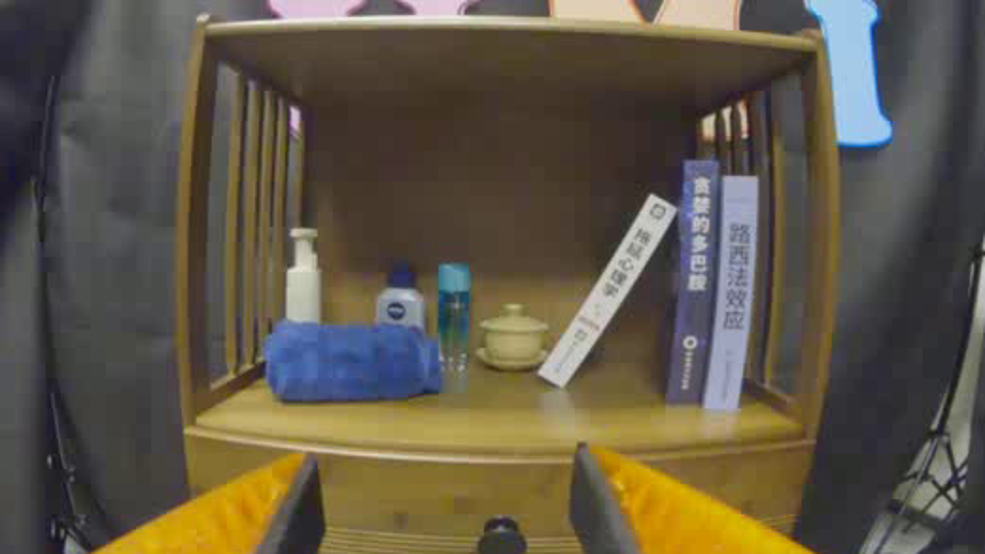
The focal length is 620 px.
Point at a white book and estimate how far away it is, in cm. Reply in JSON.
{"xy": [643, 237], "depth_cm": 62.0}
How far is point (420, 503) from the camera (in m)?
0.442
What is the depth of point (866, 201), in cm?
84.8
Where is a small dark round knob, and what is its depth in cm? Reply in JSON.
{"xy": [501, 539], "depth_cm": 39.0}
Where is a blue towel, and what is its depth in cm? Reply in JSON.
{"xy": [326, 360], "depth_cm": 55.8}
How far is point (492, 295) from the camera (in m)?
0.804
